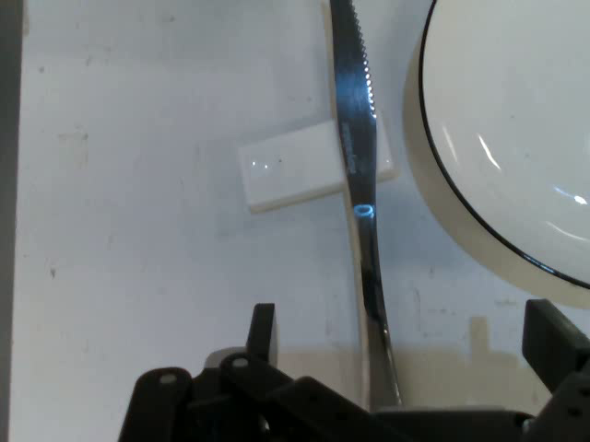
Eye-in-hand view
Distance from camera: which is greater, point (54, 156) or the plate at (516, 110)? point (54, 156)
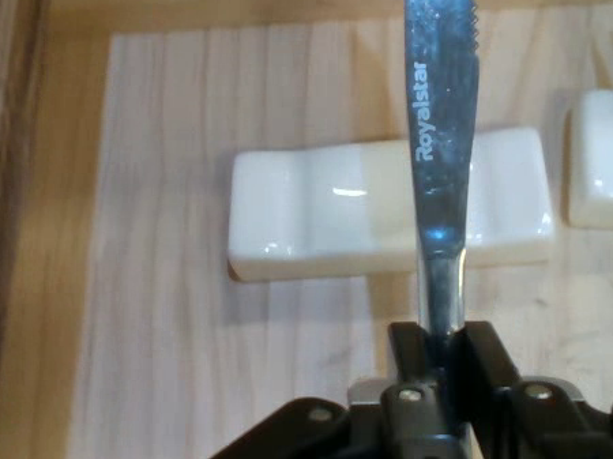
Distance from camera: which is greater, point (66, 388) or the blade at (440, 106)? point (66, 388)
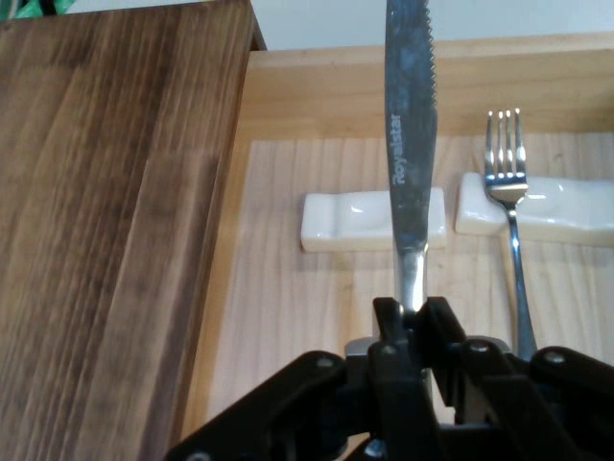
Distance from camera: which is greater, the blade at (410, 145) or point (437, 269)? point (437, 269)
